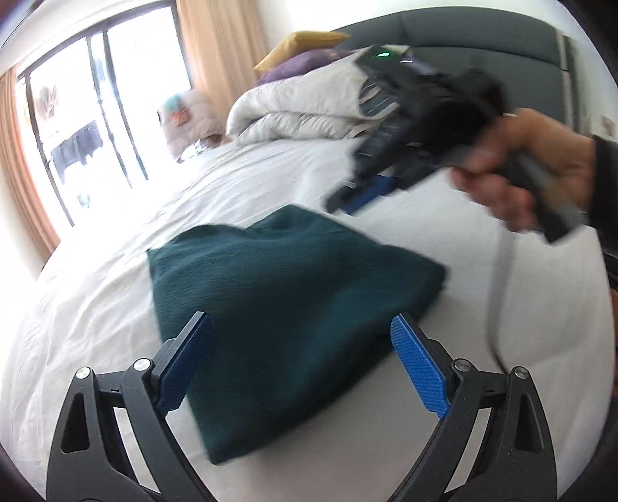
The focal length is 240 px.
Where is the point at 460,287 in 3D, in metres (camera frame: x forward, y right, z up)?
(0.237, 0.183, -0.042)

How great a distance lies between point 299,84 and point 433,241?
775 millimetres

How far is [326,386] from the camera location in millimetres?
159

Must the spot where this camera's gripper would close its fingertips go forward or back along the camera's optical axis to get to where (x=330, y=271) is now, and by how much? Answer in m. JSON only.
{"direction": "forward", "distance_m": 0.100}

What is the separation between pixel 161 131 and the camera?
60.42 inches

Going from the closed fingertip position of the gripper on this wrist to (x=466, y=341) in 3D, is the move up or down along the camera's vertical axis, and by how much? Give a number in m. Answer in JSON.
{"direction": "down", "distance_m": 0.052}

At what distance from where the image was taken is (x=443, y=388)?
0.199 feet

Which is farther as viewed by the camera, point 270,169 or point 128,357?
point 270,169

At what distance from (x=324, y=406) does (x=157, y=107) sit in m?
2.231

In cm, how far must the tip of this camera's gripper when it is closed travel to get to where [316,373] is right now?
6.3

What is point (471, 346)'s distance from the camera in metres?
0.176

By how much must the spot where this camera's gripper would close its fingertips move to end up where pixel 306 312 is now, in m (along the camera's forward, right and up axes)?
(0.074, 0.001, -0.018)

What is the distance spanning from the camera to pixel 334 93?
0.675m

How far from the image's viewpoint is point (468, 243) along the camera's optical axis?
293mm

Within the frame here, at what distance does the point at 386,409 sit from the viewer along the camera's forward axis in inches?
5.98

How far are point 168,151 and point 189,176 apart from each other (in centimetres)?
108.0

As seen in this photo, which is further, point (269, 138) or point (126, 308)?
point (269, 138)

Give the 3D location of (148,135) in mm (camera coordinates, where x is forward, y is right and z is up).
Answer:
(1789, -1547, 1156)

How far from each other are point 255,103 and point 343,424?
1172 millimetres

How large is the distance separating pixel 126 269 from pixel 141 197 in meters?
0.646

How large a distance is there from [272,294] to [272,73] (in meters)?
1.211

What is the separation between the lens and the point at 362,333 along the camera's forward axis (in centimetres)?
17.6

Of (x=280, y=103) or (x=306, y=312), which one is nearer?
(x=306, y=312)

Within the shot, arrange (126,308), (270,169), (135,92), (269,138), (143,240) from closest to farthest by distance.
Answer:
(126,308) < (143,240) < (270,169) < (269,138) < (135,92)

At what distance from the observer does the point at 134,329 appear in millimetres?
276

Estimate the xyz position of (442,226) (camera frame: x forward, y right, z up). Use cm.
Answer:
(33.8, 22.2, 4.2)

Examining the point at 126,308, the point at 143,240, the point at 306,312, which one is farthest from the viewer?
the point at 143,240
